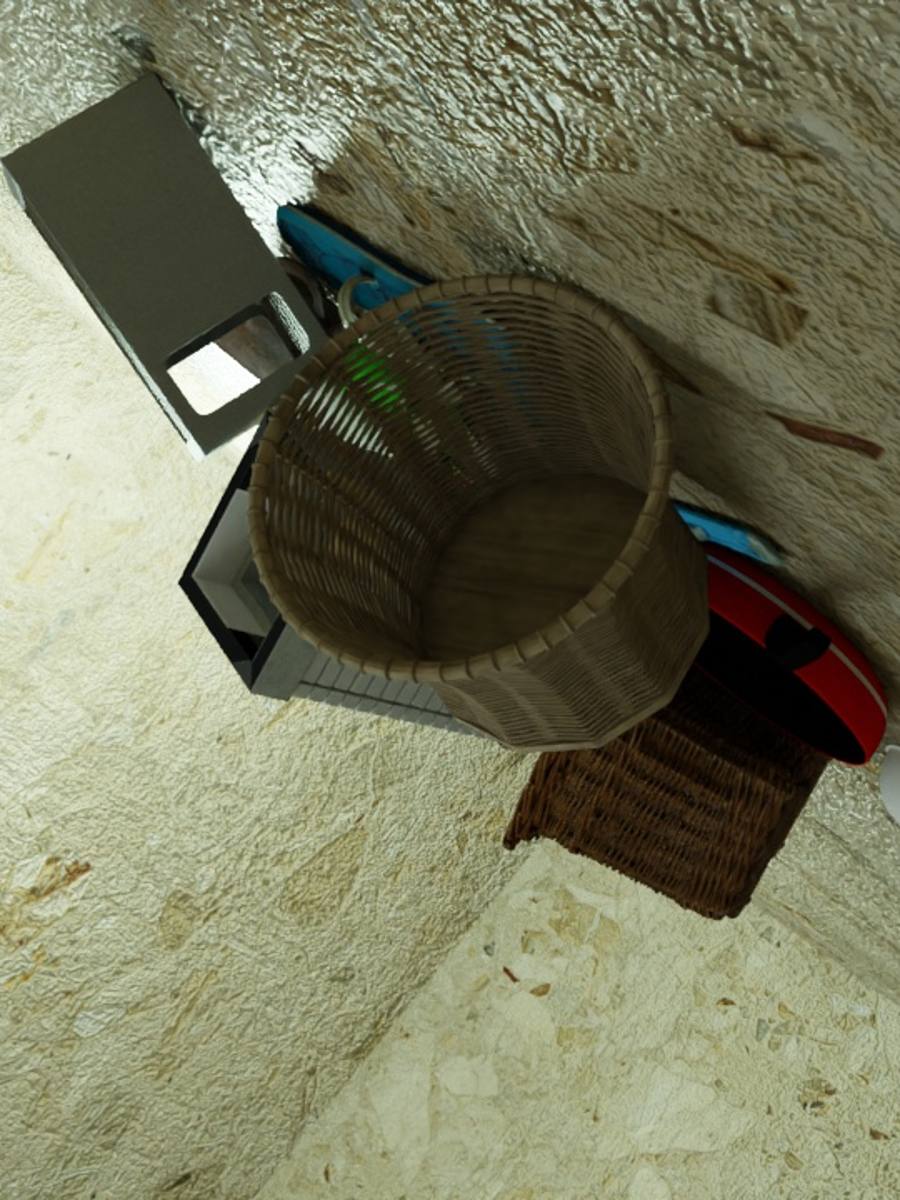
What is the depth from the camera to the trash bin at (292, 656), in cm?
108.6
